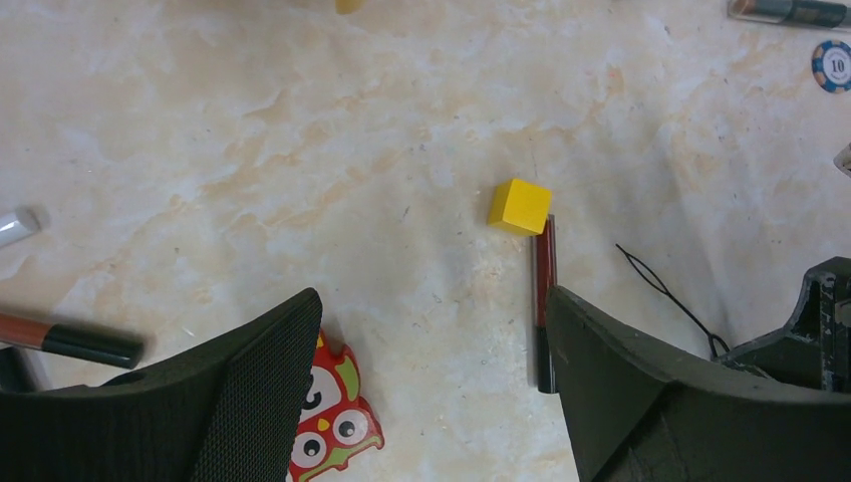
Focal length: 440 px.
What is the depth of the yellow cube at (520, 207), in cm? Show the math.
Real size ≈ 2.9 cm
Edges: (513, 233), (527, 183)
Size in pixels = sqrt((527 - 513)^2 + (233 - 183)^2) = 52 px
Distance = focal length * real size / size in pixels = 440 * 2.9 / 52 = 24.5 cm
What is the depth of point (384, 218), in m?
0.247
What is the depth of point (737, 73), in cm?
30.4
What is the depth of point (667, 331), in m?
0.281
